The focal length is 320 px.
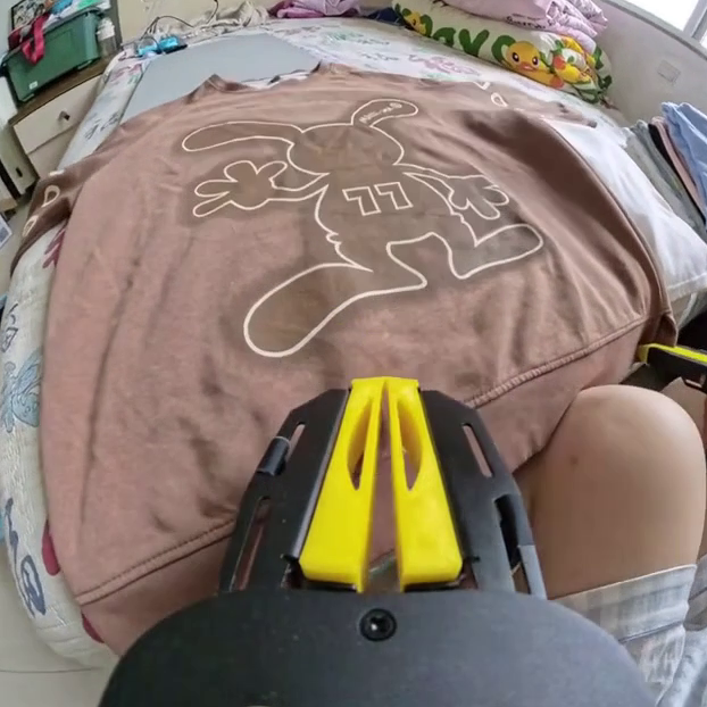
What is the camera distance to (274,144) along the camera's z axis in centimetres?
44.1

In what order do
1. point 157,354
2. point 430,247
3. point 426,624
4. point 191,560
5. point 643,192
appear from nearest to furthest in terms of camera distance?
point 426,624 → point 191,560 → point 157,354 → point 430,247 → point 643,192

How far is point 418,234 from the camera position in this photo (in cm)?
34.8

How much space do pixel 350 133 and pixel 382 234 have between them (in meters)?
0.267

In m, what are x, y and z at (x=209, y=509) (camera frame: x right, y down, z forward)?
(-0.105, 0.109, 0.199)

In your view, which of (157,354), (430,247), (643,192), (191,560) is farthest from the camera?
(643,192)

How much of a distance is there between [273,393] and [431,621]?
0.218 metres

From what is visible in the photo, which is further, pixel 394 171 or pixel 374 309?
pixel 394 171

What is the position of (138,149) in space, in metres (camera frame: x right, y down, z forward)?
(-0.406, -0.377, 0.448)

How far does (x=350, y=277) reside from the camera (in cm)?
30.9

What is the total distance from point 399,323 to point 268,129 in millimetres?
450

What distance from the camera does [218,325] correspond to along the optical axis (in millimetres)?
276

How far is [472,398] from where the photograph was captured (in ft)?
0.840

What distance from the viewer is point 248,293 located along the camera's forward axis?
296mm

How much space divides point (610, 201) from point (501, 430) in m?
0.455

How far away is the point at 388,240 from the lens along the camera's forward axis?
1.117 ft

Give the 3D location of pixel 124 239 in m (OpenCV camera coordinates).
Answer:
(-0.290, -0.145, 0.332)

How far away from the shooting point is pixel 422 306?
0.297m

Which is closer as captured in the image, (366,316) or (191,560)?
(191,560)

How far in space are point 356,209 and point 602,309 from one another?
1.092 feet

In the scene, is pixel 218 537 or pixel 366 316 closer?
pixel 218 537

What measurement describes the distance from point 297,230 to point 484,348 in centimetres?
23.7

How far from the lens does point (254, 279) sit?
12.02 inches
